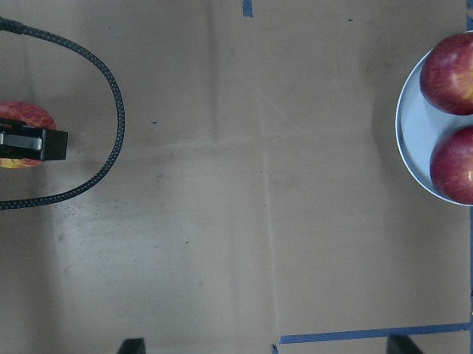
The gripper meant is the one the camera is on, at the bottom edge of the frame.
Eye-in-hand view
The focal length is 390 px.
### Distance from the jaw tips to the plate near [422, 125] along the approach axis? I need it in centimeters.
28.2

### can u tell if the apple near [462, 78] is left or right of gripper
right

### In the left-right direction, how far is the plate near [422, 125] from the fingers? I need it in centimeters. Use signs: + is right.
+18.9

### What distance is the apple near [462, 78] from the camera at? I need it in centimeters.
35.9

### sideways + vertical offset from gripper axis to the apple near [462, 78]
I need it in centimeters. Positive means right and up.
(+19.4, +15.2)

